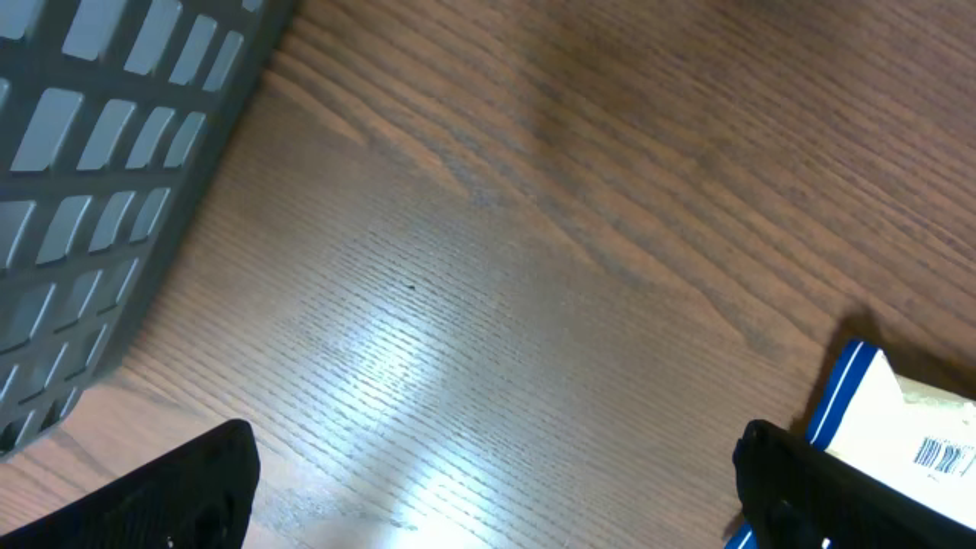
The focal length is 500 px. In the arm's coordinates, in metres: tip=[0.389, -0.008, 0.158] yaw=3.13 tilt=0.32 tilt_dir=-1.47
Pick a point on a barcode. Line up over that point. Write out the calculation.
Barcode: at (943, 456)
Spot straight below the gripper: (501, 296)
Offset right in the image ≈ 0.234 m
Offset up in the image ≈ -0.080 m
Image right, in the arm's axes = (cos(yaw), sin(yaw)) = (cos(3.13), sin(3.13)) = (-1.000, 0.012)
Image up, in the arm's axes = (-sin(yaw), cos(yaw)) = (-0.012, -1.000)
Move = offset right × image right + offset up × image up = 0.234 × (-1.000, 0.012) + (-0.080) × (-0.012, -1.000) = (-0.233, 0.083) m
Target = tip + move = (0.389, -0.008) + (-0.233, 0.083) = (0.156, 0.075) m
Distance to move = √((-0.233)² + 0.083²) = 0.247 m
Lined up already (within 0.02 m)? 0.247 ≥ 0.02, so no
